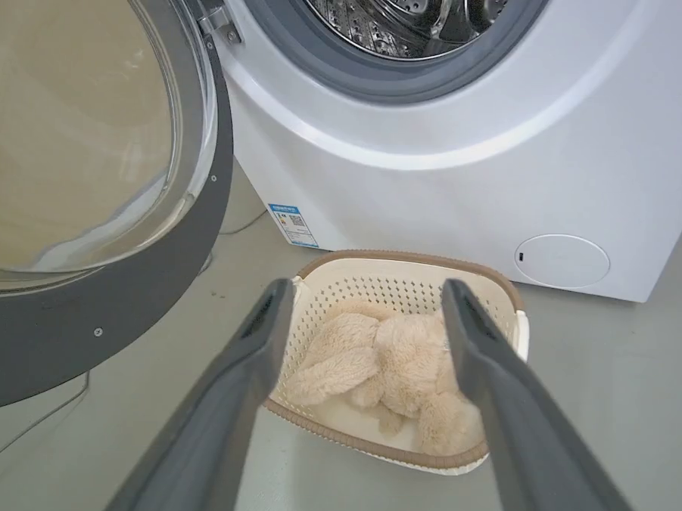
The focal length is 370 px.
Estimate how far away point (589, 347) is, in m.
0.497
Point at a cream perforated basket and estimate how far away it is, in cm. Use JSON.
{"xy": [390, 278], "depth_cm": 52.9}
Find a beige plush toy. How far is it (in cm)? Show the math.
Location: (377, 356)
Opposite edges: (379, 421), (419, 315)
Size in pixels = √((419 − 379)² + (421 − 315)²) = 113 px
True size ≈ 14.3 cm
Depth = focal length × true size ÷ size in pixels = 370 × 14.3 ÷ 113 = 46.8 cm
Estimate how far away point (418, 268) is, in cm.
49.2
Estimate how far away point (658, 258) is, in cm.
42.3
